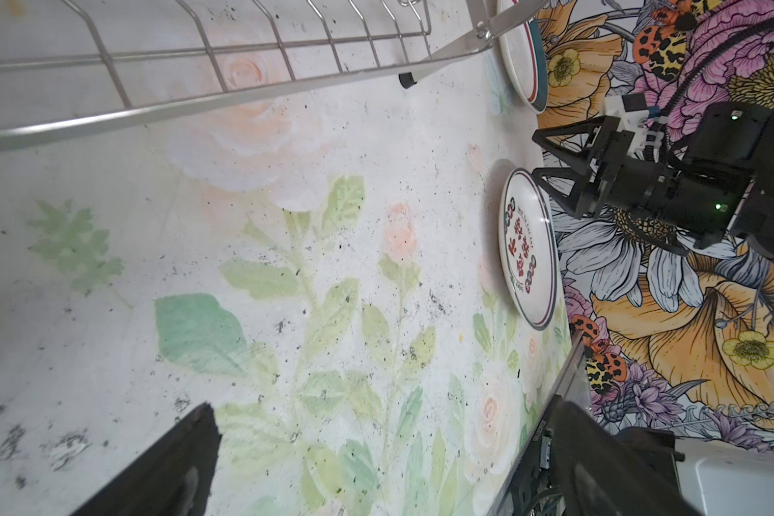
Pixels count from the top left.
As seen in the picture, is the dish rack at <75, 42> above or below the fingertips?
above
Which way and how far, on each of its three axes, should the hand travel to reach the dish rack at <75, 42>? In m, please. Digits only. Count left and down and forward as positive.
(0.125, -0.089, 0.092)
